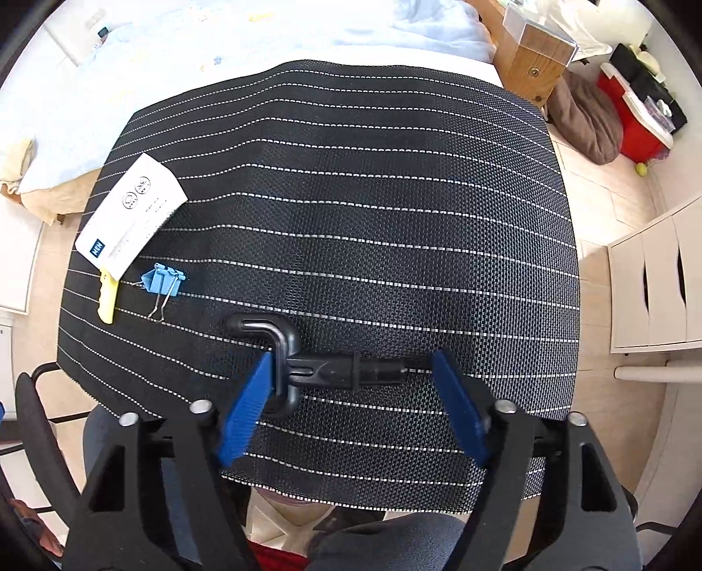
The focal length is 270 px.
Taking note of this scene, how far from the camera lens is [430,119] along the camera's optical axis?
146 millimetres

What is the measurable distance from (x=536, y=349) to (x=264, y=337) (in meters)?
0.14

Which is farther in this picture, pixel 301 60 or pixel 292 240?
pixel 301 60

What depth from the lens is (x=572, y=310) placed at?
12.1 cm

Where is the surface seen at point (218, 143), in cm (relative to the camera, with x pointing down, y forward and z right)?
(-10.1, 15.8, -9.5)

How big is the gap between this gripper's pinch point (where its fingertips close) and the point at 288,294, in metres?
0.04

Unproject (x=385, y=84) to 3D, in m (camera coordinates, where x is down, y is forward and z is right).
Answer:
(-0.146, 0.157, 0.026)

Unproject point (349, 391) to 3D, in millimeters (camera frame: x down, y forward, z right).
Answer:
(50, 120, -1)

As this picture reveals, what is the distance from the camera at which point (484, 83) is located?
0.15m

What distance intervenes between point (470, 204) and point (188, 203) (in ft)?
0.57

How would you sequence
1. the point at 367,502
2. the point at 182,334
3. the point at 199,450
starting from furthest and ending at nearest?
the point at 182,334 > the point at 367,502 > the point at 199,450

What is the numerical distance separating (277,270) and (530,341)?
13.7cm

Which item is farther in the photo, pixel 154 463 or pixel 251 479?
pixel 251 479

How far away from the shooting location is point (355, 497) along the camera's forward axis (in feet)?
0.35

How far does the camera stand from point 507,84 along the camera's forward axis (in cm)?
18.8

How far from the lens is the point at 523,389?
11.2 cm

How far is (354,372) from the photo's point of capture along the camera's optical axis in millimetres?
112

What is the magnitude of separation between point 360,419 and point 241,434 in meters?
0.06

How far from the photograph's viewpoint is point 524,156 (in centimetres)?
13.9

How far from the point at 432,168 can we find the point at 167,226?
0.17m

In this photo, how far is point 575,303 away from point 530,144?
11.4 centimetres

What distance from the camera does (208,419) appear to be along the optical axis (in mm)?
66

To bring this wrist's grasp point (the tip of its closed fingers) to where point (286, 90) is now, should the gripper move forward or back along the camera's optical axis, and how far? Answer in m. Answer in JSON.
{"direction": "forward", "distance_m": 0.030}

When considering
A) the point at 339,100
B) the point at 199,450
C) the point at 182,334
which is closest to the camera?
the point at 199,450

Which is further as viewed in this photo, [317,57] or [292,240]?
[317,57]

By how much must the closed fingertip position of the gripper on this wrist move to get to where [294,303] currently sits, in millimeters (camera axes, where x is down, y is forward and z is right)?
(-27, 2, -29)

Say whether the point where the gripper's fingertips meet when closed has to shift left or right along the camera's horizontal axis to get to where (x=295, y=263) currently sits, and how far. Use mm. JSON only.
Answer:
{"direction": "left", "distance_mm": 29}
